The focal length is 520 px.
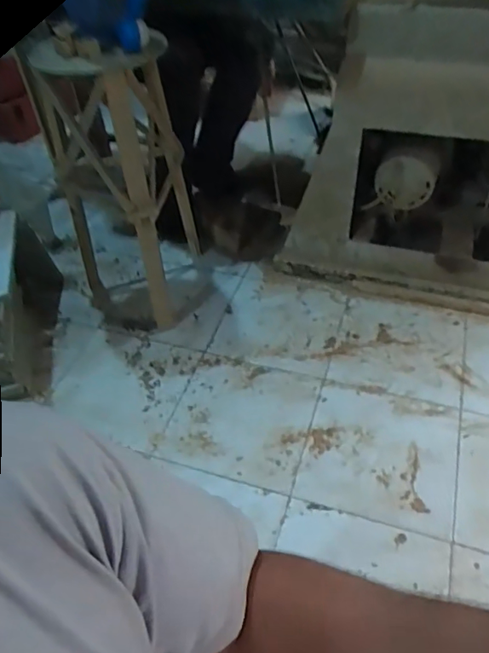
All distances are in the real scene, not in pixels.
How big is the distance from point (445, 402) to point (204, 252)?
83.5cm

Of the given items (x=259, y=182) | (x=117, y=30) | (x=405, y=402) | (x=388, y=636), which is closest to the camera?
(x=388, y=636)

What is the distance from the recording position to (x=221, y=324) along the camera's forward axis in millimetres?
1350

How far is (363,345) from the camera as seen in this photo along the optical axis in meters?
1.257

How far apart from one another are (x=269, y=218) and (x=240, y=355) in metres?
0.434

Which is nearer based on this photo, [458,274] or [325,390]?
[325,390]

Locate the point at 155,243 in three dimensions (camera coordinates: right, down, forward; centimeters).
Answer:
(-20.3, -18.9, 117.4)

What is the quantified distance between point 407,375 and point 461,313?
269mm

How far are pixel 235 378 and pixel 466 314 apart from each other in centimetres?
61.8

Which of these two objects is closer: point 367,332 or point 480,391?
point 480,391

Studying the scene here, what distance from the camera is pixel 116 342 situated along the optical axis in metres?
1.314

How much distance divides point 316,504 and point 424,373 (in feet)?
1.365

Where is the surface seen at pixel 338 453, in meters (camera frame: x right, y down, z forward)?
(0.193, 0.261, 1.060)

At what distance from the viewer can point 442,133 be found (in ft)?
3.522

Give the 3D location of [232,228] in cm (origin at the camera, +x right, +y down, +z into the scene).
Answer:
(-3.4, -29.2, 154.6)

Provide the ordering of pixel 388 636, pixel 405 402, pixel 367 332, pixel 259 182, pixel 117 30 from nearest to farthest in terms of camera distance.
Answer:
pixel 388 636, pixel 117 30, pixel 405 402, pixel 367 332, pixel 259 182

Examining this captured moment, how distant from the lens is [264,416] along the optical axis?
1.130 meters

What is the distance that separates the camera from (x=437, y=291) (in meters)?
1.340

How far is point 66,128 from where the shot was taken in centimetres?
111.2

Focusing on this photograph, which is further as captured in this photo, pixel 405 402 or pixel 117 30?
pixel 405 402

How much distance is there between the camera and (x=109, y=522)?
0.863 ft

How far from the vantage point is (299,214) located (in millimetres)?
1397

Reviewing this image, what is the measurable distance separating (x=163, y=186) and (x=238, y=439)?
2.219 ft
